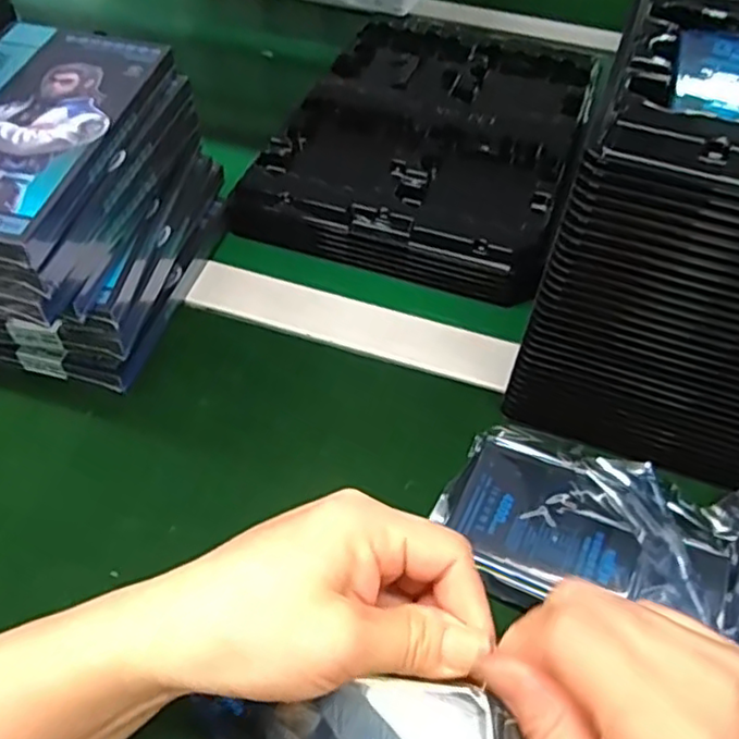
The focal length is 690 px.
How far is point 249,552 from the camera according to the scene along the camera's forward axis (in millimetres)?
229

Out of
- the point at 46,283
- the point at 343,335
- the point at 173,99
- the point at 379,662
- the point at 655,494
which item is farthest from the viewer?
the point at 343,335

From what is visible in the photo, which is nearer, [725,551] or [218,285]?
[725,551]

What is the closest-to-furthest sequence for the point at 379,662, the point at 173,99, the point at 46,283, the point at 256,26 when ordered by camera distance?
the point at 379,662 < the point at 46,283 < the point at 173,99 < the point at 256,26

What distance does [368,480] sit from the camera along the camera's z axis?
371mm

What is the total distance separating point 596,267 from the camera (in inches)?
12.40

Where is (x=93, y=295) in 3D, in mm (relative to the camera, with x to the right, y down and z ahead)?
(-141, -38, 352)

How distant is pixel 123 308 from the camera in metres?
0.372

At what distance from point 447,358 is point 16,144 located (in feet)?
0.844

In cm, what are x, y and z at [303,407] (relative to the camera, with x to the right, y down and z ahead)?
(-3.9, 2.2, 40.2)

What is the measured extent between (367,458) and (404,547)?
0.481 ft

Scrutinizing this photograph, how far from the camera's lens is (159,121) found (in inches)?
14.84

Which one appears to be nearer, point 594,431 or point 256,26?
point 594,431

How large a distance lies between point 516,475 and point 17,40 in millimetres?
360

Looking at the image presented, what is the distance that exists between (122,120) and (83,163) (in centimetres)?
4.1

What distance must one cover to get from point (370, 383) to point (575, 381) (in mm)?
122

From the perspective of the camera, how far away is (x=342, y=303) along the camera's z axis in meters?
0.462

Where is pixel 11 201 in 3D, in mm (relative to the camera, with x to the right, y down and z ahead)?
(-156, -73, 301)

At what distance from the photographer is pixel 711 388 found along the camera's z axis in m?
0.334

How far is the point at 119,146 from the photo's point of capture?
0.347 metres

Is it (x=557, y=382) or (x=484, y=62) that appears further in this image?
(x=484, y=62)

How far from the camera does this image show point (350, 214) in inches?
18.10

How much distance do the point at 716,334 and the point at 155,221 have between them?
0.993 ft
